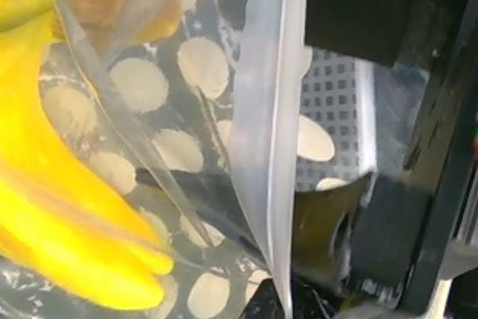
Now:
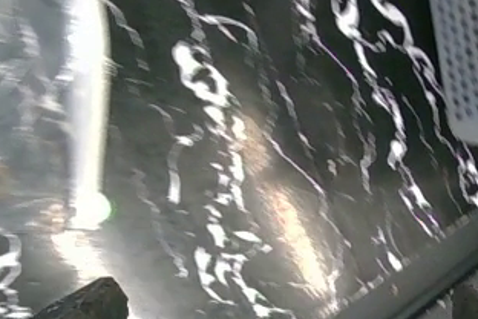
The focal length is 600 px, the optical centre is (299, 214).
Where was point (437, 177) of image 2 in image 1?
hidden
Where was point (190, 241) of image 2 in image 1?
out of view
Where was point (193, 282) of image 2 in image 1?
out of view
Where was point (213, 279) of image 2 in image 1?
out of view
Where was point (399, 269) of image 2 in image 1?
out of view
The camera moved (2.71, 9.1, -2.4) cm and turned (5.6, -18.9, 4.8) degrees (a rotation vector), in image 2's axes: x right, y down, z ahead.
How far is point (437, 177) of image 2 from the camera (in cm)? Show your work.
In image 1: hidden, so can't triangulate
Estimated depth ≈ 47.6 cm
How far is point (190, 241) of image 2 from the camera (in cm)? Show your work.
In image 1: out of view, so can't triangulate
Estimated depth ≈ 36.4 cm
